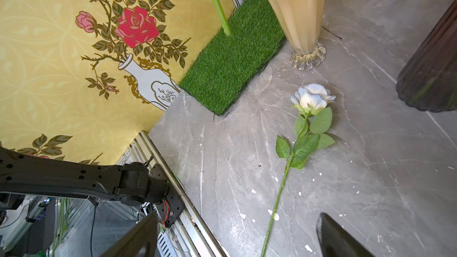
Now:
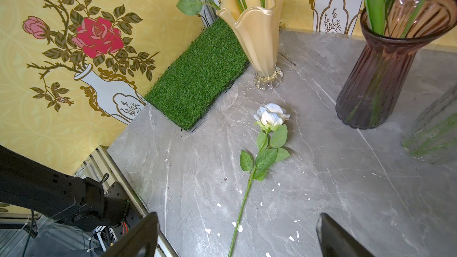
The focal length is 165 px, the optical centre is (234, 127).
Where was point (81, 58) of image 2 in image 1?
[123, 48]
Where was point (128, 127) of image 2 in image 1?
[165, 113]
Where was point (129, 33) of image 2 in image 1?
[163, 20]
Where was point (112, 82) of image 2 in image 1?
[150, 71]
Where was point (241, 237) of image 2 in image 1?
[278, 226]
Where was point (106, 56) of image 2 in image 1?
[144, 45]
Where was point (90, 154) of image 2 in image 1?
[134, 138]
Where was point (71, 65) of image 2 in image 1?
[115, 56]
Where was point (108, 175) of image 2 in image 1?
[152, 157]
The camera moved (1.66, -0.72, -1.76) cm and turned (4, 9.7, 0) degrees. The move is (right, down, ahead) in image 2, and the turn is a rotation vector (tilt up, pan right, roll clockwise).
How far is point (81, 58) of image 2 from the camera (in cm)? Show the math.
Match in image 1: (123, 48)
Lens distortion: small, but non-square pixels can throw off triangulation
Depth by eye: about 50.4 cm
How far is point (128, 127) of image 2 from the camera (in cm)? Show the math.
Match in image 1: (165, 113)
Lens distortion: small
Without the rotation = (165, 113) rotated by (-4, -9.7, 0) degrees = (130, 124)
Disparity in y = 124 - 127 = -3 px, too small to triangulate
Depth by eye: about 62.7 cm
